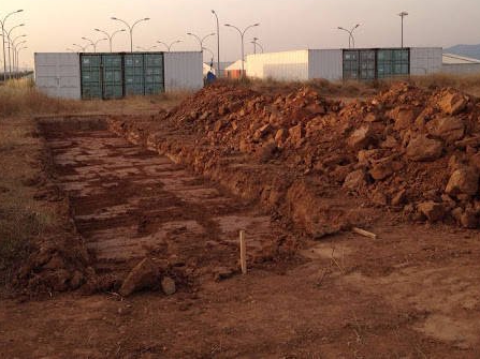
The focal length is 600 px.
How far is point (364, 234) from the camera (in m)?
7.146
